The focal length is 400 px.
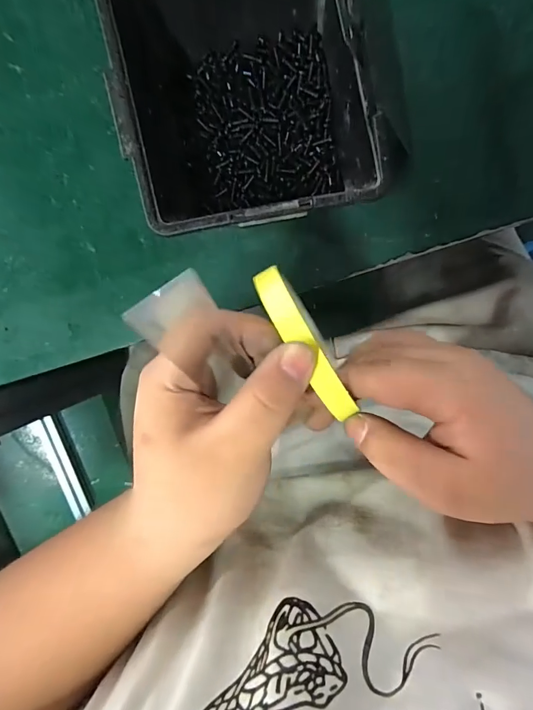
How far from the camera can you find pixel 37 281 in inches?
10.72

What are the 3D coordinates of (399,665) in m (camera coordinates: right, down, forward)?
(0.060, 0.140, 0.168)

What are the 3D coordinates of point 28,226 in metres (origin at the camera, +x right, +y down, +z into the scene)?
(-0.145, -0.079, 0.270)

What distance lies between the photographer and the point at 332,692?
16.1 cm

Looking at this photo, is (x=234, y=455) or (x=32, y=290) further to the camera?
(x=32, y=290)

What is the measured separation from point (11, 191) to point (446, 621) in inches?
13.45

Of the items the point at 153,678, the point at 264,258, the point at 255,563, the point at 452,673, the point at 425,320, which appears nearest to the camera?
the point at 452,673

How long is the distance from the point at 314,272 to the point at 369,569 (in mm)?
179

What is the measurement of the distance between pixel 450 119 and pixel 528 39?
0.065 metres

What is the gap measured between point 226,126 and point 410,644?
28.9 cm

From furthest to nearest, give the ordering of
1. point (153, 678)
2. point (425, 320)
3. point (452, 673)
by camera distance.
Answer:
point (425, 320) → point (153, 678) → point (452, 673)

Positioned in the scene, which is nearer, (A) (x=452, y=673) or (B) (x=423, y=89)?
(A) (x=452, y=673)

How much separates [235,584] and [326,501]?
70 mm

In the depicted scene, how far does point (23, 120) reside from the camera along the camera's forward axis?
0.864 ft

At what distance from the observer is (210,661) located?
0.180 meters

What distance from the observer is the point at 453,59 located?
23.8 centimetres

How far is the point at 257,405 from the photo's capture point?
0.505 ft

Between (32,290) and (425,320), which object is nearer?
(32,290)

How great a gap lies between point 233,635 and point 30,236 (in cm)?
25.9

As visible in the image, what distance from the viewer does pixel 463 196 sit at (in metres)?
0.247

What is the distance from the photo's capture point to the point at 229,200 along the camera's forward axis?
25.1 cm

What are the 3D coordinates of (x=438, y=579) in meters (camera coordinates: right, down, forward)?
(0.088, 0.113, 0.188)

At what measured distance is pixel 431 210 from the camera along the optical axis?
249mm
